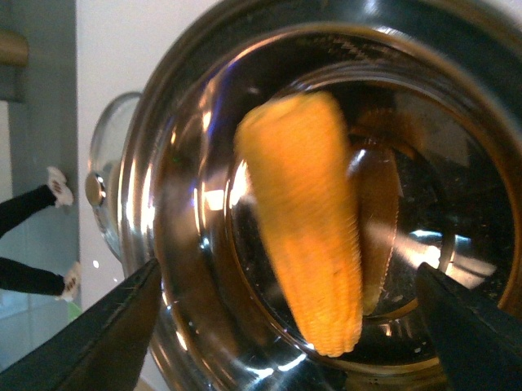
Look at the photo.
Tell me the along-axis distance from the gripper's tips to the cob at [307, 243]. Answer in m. About 0.049 metres.
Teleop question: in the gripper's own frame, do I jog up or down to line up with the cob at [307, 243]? Move down.
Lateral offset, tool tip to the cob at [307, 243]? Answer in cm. Should be 1.4 centimetres to the right.
